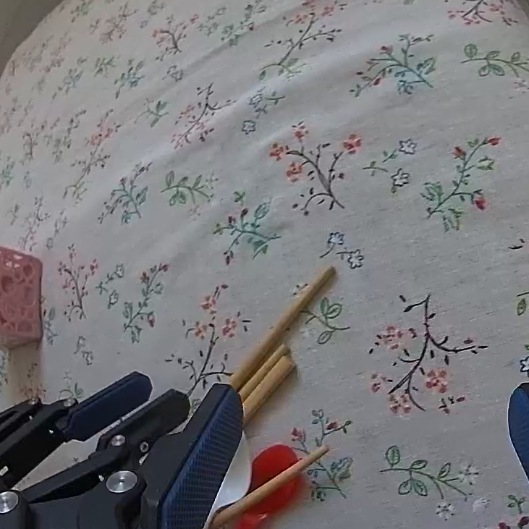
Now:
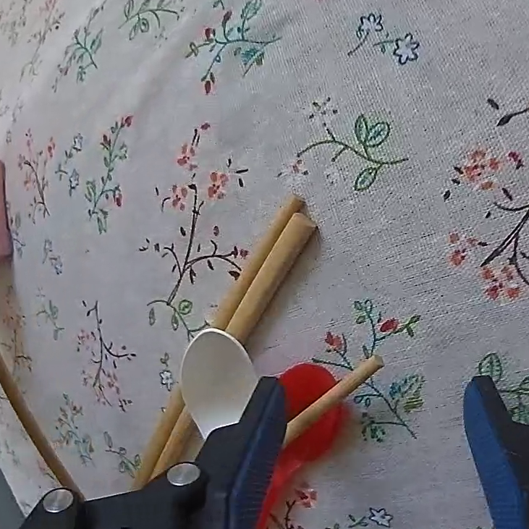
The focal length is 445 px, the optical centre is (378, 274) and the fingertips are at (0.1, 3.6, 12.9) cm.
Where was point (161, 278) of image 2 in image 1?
[180, 383]
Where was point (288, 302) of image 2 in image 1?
[271, 408]
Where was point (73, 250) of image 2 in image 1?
[106, 349]
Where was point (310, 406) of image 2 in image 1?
[278, 475]
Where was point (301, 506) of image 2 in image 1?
out of view
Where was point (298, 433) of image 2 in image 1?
[267, 493]
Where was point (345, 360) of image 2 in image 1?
[304, 446]
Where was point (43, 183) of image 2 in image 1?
[82, 292]
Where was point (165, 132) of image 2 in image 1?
[194, 283]
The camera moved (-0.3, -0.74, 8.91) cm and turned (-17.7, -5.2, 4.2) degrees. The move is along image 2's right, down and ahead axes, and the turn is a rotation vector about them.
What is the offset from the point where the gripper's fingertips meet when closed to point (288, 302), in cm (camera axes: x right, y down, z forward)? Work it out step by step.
Same point in image 1: (271, 408)
Lens distortion: too large to triangulate
Depth by eye ~ 14.5 cm
Right of the camera = (x - centre x) * depth / focal length = (288 - 378) * 14.5 / 445 = -2.9 cm
Down from the camera = (y - centre y) * depth / focal length = (302 - 274) * 14.5 / 445 = 0.9 cm
From the fingertips = (right, down, depth) - fingertips = (-2.9, 0.9, 14.5) - (0.1, 3.6, 12.9) = (-3.0, -2.7, 1.6) cm
Between the fingers? no
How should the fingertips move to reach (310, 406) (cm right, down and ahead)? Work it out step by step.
Same point in image 1: (278, 475)
Lens distortion: too large to triangulate
Depth by eye ~ 13.6 cm
Right of the camera ~ -2.2 cm
Down from the camera ~ 4.2 cm
From the fingertips = (right, down, depth) - fingertips = (-2.2, 4.2, 13.6) - (0.1, 3.6, 12.9) = (-2.3, 0.6, 0.7) cm
Between the fingers? maybe
